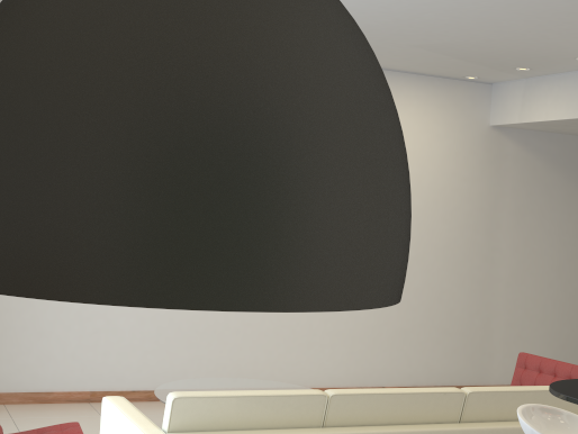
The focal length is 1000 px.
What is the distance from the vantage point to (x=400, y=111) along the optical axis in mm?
9696

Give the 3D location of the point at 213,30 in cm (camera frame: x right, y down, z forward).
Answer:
(-8, -19, 101)

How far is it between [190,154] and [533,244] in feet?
32.0

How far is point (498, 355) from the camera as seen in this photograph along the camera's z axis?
10236 mm

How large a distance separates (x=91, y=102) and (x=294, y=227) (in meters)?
0.23

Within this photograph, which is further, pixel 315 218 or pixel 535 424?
pixel 535 424

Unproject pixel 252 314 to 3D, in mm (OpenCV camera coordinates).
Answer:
(-333, 894, 9185)

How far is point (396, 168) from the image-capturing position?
3.73 ft

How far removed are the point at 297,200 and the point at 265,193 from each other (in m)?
0.04

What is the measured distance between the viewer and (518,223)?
10.3 m

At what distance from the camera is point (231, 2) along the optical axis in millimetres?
1039

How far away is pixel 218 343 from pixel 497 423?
425cm

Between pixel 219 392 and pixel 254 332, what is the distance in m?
4.57

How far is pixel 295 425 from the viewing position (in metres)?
4.79

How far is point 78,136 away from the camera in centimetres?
98

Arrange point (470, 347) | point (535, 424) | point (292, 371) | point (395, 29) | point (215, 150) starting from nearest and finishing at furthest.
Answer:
point (215, 150) < point (535, 424) < point (395, 29) < point (292, 371) < point (470, 347)

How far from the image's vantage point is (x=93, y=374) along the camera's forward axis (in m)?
8.66

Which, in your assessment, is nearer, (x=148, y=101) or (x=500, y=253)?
(x=148, y=101)

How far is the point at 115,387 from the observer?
873 cm

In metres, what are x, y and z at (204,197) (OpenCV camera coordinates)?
(-0.08, -0.02, 0.97)

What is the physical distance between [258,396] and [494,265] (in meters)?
5.96

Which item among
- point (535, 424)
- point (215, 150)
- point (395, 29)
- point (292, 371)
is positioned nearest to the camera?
point (215, 150)

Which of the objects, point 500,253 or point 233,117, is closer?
point 233,117
